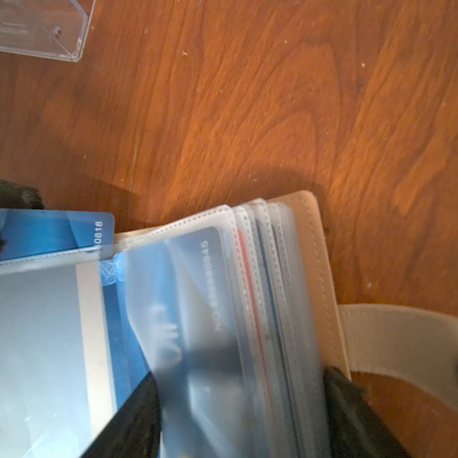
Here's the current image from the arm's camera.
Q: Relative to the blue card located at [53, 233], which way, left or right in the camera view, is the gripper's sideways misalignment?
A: Right
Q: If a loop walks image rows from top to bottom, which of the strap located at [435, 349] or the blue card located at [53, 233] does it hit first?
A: The blue card
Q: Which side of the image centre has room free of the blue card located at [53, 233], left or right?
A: Right
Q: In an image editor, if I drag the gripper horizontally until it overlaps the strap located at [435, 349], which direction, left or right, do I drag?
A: Right
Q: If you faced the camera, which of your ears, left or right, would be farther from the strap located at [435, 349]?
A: Right
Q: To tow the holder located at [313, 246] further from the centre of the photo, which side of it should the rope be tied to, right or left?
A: Right
